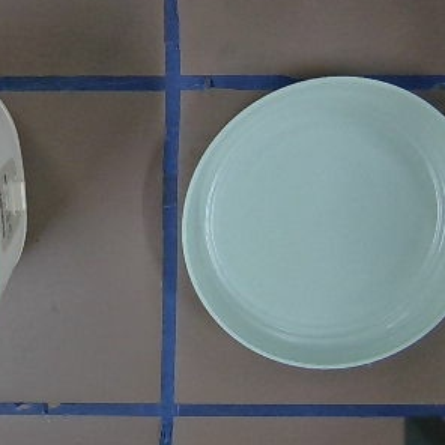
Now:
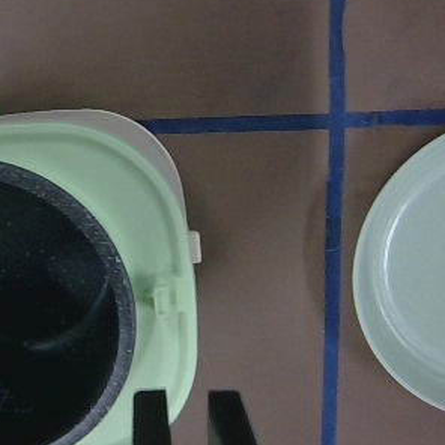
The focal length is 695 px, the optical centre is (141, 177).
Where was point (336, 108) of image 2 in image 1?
[171, 71]
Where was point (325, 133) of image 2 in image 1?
[161, 94]
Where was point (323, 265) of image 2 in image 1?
[160, 220]
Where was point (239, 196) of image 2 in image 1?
[81, 152]
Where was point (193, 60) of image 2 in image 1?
[36, 20]
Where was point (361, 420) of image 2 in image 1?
[196, 367]
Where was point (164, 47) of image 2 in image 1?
[8, 6]
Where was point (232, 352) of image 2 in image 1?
[75, 302]
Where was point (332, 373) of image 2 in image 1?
[169, 323]
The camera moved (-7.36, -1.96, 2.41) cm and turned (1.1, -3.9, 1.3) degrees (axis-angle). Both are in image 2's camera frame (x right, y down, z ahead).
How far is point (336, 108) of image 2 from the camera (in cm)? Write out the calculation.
Match in image 1: (171, 71)
Lens distortion: small
With the camera's turn undone = (171, 71) rotated by (-1.1, 3.9, -1.3) degrees = (216, 83)
Shift in x = 216 - 336 = -120 px
Pixels from centre = 216 - 141 = 75 px
Depth = (focal length · move right - pixels from centre · move ahead) / shift = (695 · (-7.36) - 75 · 2.41) / (-120) = (-5115.2 - 180.75) / (-120) = -5295.95 / (-120) = 44.1 cm
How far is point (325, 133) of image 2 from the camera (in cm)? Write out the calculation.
Match in image 1: (161, 94)
Lens distortion: small
With the camera's turn undone = (161, 94) rotated by (-1.1, 3.9, -1.3) degrees = (207, 106)
Shift in x = 207 - 325 = -118 px
Pixels from centre = 207 - 141 = 66 px
Depth = (focal length · move right - pixels from centre · move ahead) / shift = (695 · (-7.36) - 66 · 2.41) / (-118) = (-5115.2 - 159.06) / (-118) = -5274.26 / (-118) = 44.7 cm
